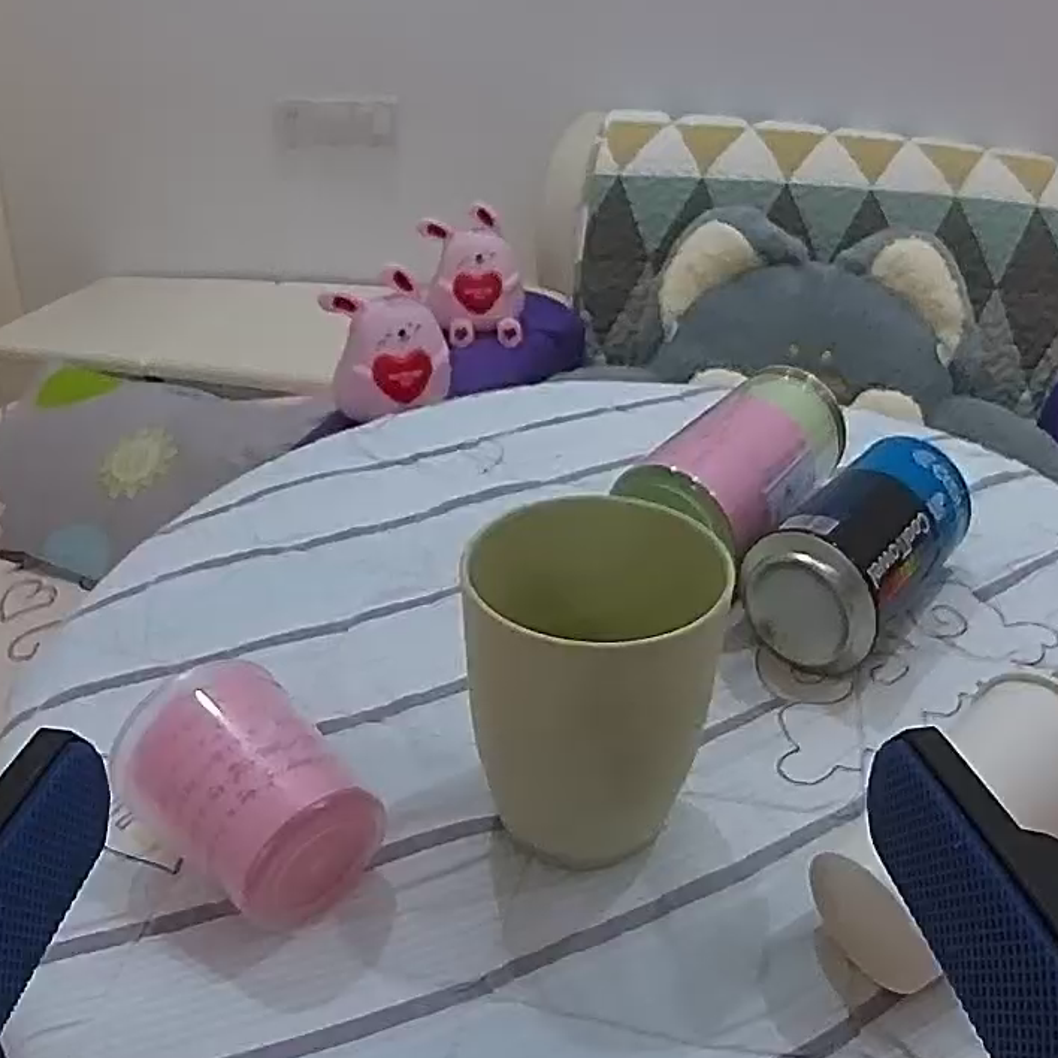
To touch the white paper cup @ 1045,752 and then the pink-green can @ 764,449, should the gripper travel to the left or right? -> left
Suppose the white paper cup @ 1045,752 stays put and the pink-green can @ 764,449 is blown away from it. Would the pink-green can @ 764,449 drift to the right in the photo? -> no
If sunlight bounced off a mirror at the pale green cup @ 589,604 and landed on the blue can @ 888,516, which way in the frame would the reflected light travel, left or right? -> right
From the camera's view, which way should the blue can @ 888,516 not be slid if it is meant to get closer to the pink cup @ 215,752 sideways: right or left? -> right
Which of the white paper cup @ 1045,752 or the blue can @ 888,516 could a straight wire from the camera reach only using the longer length? -> the blue can
Which of the white paper cup @ 1045,752 or the pink-green can @ 764,449 could the wrist camera touch with a longer straight move? -> the pink-green can
